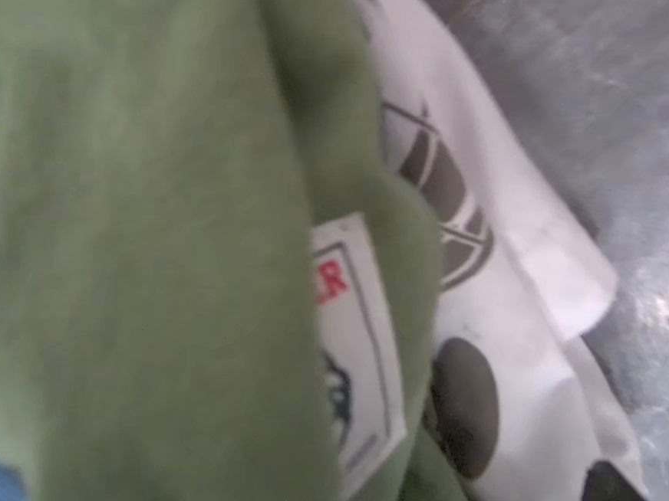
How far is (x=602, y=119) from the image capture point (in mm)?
110

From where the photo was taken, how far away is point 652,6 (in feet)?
0.32

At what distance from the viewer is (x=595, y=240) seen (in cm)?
12.3

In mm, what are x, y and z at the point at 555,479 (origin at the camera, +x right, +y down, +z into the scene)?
(48, 46, 112)

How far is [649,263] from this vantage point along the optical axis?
121 mm

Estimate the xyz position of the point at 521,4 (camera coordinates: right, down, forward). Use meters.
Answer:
(0.041, -0.051, 0.105)

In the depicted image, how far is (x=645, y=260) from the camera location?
121 mm

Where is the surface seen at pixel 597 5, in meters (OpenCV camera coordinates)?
(0.057, -0.050, 0.100)

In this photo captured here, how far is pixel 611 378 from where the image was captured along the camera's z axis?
13.9 centimetres

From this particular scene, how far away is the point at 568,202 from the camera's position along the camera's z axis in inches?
4.78

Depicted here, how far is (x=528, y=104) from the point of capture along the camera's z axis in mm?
114

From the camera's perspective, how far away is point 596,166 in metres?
0.12
